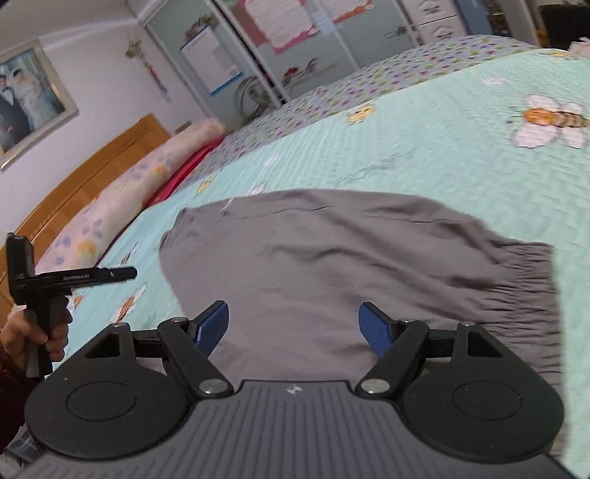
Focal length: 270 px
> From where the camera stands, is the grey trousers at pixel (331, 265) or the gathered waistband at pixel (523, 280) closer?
the gathered waistband
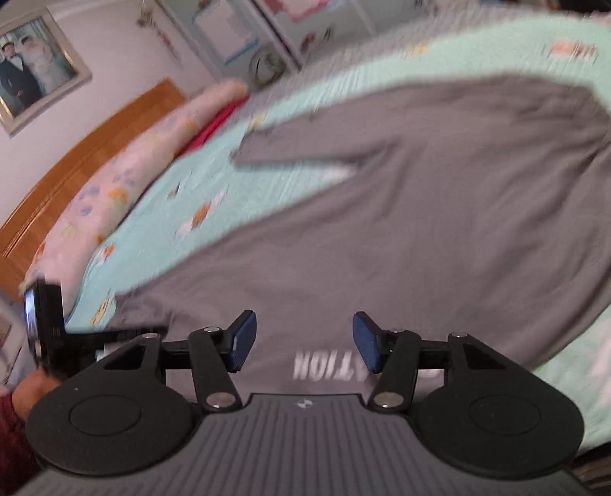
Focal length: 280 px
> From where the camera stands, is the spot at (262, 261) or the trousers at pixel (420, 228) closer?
the trousers at pixel (420, 228)
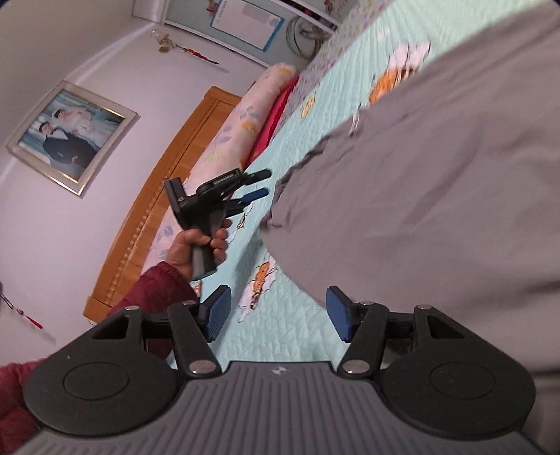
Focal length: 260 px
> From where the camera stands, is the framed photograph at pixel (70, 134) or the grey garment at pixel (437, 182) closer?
the grey garment
